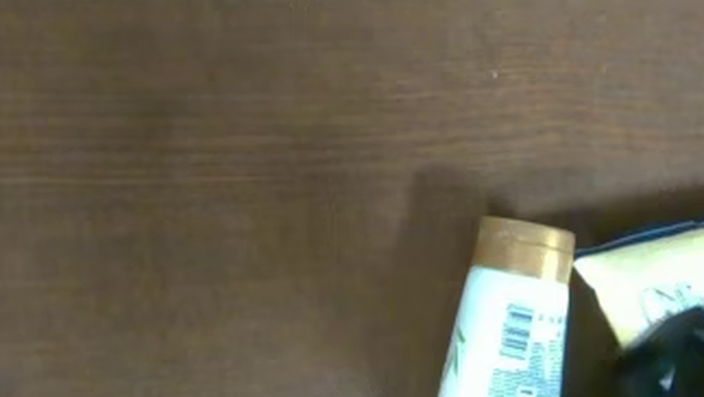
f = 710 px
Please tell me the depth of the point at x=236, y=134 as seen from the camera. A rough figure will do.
approximately 0.37 meters

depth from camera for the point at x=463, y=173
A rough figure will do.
approximately 0.39 meters

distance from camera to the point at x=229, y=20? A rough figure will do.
approximately 0.37 meters

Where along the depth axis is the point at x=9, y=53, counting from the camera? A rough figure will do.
approximately 0.35 meters

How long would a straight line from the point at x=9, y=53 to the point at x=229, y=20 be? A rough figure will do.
approximately 0.11 meters

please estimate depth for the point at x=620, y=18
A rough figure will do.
approximately 0.42 meters

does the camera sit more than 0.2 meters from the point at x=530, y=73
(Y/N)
Y

